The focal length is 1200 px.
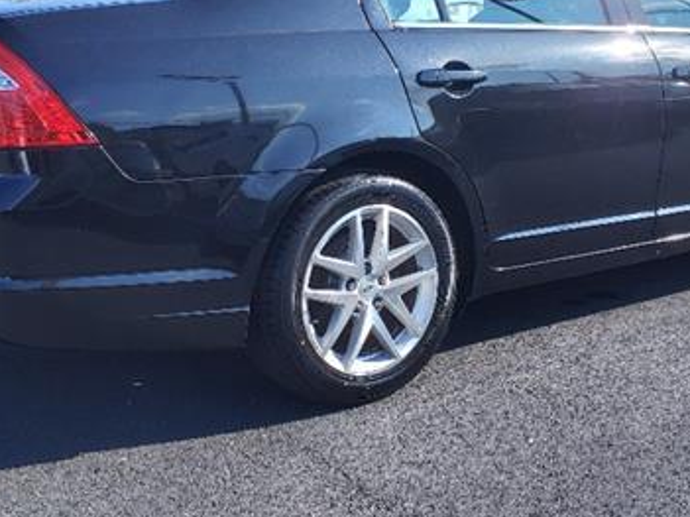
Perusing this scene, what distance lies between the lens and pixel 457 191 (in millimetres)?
3910

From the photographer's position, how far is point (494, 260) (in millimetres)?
4041

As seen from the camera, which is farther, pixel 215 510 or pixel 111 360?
pixel 111 360

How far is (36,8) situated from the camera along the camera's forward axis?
11.2 ft

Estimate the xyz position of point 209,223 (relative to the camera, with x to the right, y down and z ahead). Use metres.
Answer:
(-0.38, -0.10, 3.41)

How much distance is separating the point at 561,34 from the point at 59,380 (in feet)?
6.94

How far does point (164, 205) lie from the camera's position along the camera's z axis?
3.35 m

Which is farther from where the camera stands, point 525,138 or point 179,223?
point 525,138

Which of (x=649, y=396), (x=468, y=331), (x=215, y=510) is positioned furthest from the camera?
(x=468, y=331)

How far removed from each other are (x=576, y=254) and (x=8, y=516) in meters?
2.11

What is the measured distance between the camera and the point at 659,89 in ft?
14.1

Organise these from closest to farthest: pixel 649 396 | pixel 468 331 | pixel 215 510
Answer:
1. pixel 215 510
2. pixel 649 396
3. pixel 468 331

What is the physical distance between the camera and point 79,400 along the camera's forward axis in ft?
13.1

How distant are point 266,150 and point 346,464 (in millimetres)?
928

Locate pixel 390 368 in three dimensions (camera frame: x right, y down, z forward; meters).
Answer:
(0.15, 0.35, 3.85)

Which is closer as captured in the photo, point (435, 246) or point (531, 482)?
point (531, 482)

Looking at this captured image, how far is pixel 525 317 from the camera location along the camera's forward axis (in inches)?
185

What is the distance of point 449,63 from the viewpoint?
383cm

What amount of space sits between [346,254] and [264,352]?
1.31 feet

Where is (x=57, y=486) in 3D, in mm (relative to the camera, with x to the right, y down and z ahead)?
(-792, 629, 3363)

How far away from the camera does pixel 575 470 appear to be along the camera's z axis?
129 inches

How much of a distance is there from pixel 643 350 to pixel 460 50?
4.16 ft

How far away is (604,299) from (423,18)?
1599 millimetres
